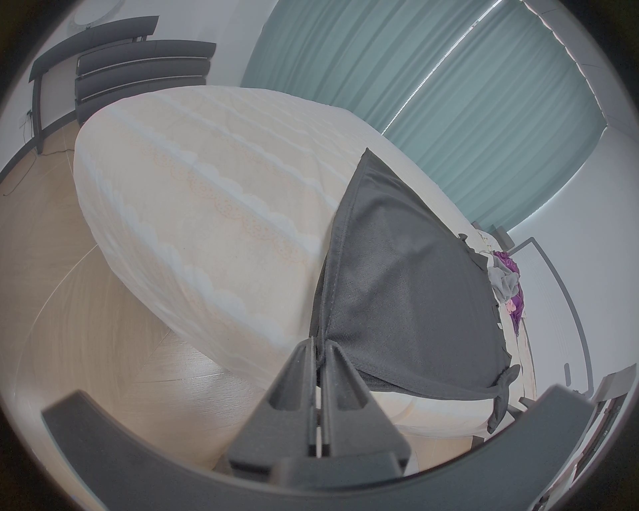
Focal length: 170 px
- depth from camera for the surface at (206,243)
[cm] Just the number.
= 10.9
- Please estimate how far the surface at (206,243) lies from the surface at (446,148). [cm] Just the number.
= 182.4
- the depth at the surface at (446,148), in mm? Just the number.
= 1136
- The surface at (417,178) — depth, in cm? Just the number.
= 65.1
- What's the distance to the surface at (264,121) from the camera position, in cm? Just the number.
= 24.2
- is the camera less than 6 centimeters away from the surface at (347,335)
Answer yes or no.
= no
